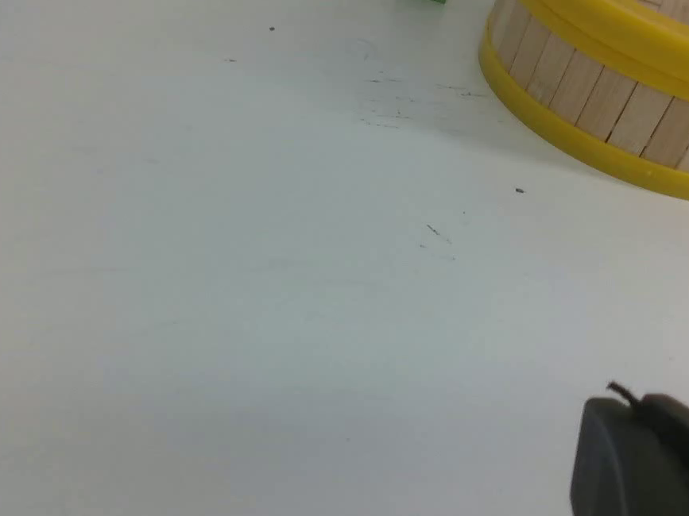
Check: the spot at (x=682, y=206) nearer than 800 millimeters to camera? Return a boolean. True
Estimate how far from the lens the spot at (x=497, y=51) is. Answer in millimetres. 410 millimeters.
Now determine: the spot at (x=252, y=494) or the spot at (x=322, y=246), which is farther from the camera? The spot at (x=322, y=246).
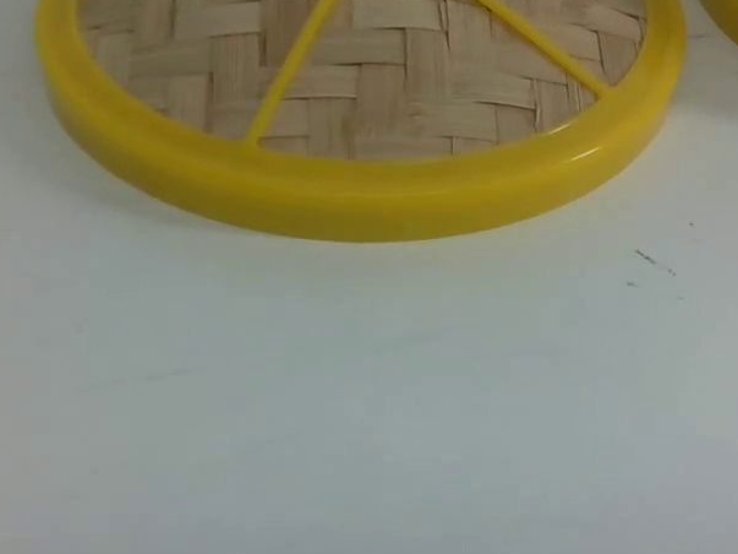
Check: the spot at (x=61, y=168) nearer than 200 millimeters to camera? Return a boolean. False
Estimate how far from the lens the spot at (x=555, y=182) is. Answer in millimetres. 321 millimeters.
Now determine: the spot at (x=594, y=179) or the spot at (x=33, y=427), which is farther from the camera? The spot at (x=594, y=179).
